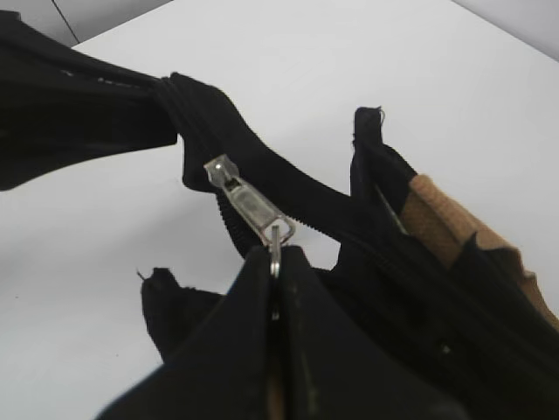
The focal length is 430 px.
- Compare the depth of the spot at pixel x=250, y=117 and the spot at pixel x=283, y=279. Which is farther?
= spot at pixel x=250, y=117
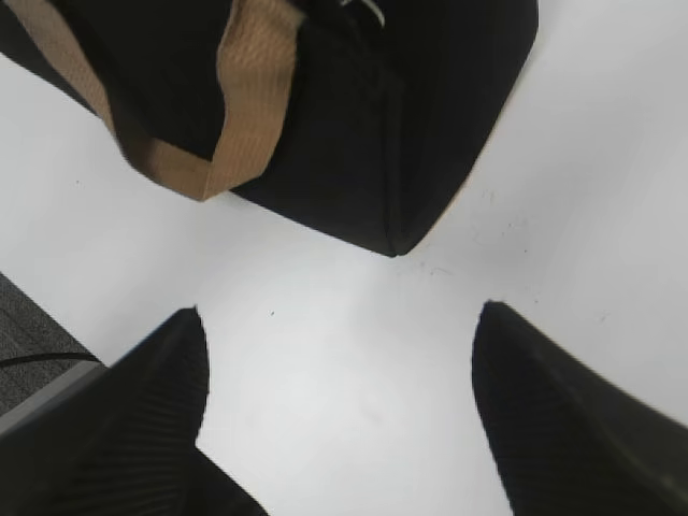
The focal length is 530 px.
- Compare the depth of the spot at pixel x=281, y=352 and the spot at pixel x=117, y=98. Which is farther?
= spot at pixel x=281, y=352
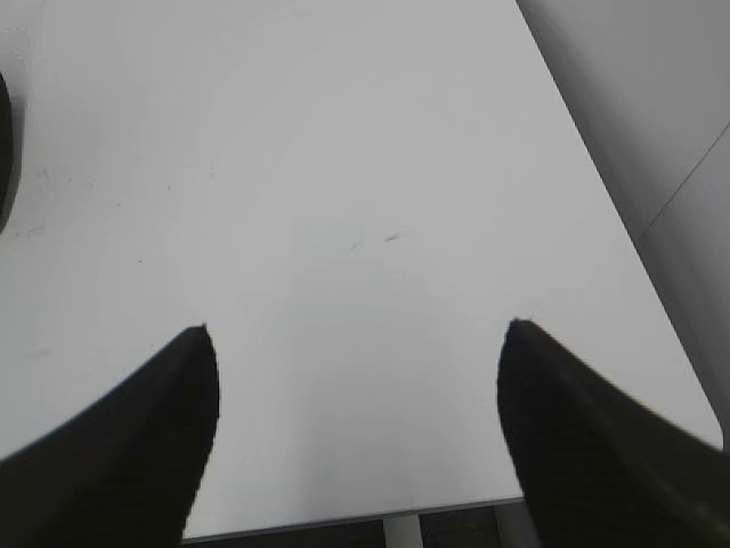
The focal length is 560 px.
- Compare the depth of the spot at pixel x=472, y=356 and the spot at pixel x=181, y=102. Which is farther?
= spot at pixel x=181, y=102
